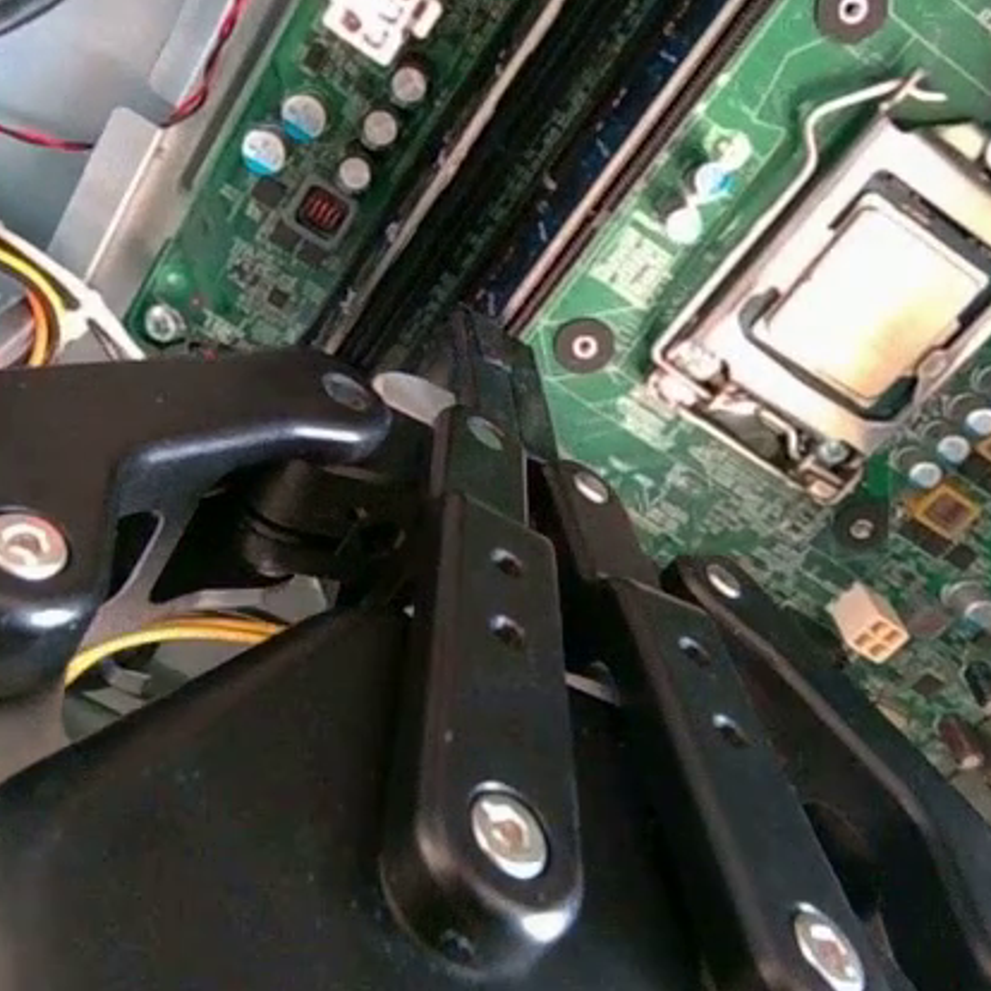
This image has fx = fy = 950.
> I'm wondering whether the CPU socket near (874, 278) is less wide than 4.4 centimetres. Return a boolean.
False
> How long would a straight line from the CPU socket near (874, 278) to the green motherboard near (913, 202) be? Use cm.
1.5
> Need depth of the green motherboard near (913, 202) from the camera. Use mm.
171
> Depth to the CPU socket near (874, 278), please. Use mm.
176
